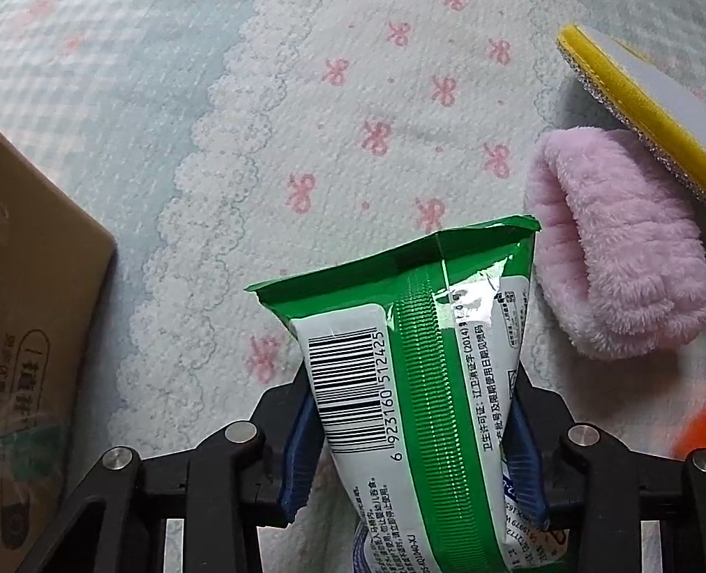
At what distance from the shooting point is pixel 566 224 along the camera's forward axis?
0.124m

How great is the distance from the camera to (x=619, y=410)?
0.125m

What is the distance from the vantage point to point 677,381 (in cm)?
12.4

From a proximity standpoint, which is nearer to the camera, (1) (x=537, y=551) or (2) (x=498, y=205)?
(1) (x=537, y=551)

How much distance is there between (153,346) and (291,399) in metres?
0.075

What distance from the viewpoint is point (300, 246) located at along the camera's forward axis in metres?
0.149

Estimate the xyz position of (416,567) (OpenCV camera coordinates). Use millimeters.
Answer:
(12, 65, 83)

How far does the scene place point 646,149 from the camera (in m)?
0.111

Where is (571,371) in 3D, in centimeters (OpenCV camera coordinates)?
(7.3, 3.1, 13.0)

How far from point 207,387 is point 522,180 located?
0.137 meters

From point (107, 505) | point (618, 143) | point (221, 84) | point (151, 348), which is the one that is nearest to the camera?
point (107, 505)

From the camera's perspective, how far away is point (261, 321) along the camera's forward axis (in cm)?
14.3

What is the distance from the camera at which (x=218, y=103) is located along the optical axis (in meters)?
0.169

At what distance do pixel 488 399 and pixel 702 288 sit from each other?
0.084m

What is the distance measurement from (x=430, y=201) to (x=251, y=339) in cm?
7.9

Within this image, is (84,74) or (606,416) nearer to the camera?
(606,416)

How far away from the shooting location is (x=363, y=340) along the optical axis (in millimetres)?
93

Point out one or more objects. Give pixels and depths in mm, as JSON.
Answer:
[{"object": "bed", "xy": [205, 49], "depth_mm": 178}, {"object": "green wipes pack", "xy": [421, 411], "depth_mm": 86}]
